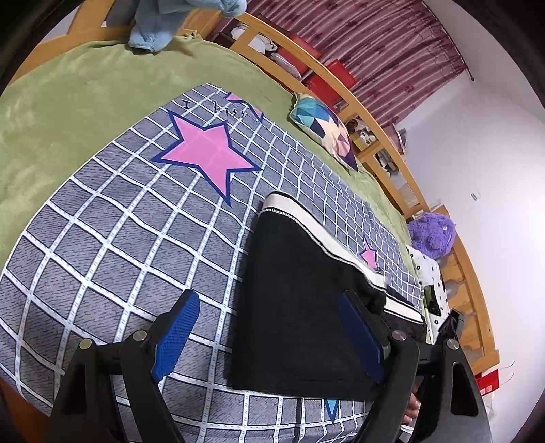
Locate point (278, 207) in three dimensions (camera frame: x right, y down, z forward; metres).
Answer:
(0.014, -0.043, 0.299)

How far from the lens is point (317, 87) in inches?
66.87

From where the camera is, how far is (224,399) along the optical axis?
145mm

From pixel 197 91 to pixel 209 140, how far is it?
0.509 feet

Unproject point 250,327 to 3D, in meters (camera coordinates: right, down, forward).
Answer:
(-0.017, 0.087, 0.189)

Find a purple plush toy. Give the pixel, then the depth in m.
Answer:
[433,234], 1.152 m

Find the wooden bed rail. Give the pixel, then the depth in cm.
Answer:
(385, 136), 96.3 cm

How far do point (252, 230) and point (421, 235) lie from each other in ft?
4.86

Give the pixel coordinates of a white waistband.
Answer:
(328, 240)

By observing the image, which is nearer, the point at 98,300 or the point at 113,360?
the point at 113,360

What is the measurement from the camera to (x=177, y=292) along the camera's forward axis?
0.566ft

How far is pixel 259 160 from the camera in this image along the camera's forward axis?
37.4 centimetres

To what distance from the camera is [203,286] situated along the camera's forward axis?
194 mm

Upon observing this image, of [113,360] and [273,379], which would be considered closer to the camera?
[113,360]

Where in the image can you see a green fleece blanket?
[57, 112]

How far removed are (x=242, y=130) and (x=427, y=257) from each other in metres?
1.38

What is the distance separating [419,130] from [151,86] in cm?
286.7

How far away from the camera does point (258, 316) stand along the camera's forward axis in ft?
0.65

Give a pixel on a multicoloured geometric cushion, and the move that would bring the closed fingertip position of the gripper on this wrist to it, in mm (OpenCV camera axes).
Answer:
(324, 133), offset (212, -430, 583)

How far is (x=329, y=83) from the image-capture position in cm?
80.7

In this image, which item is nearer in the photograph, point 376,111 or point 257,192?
point 257,192

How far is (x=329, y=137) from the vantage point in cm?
73.2
